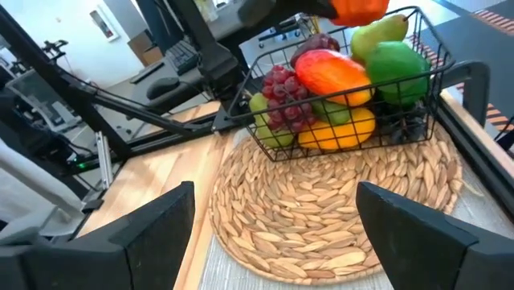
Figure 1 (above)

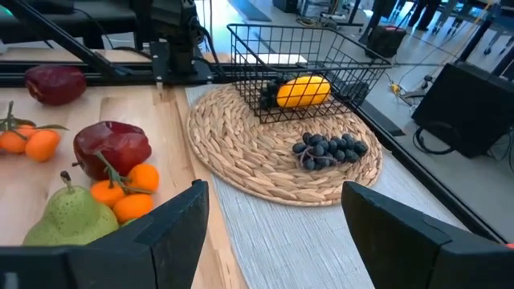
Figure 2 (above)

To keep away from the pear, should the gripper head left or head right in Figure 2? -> Right.
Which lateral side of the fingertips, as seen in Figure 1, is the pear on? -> Right.
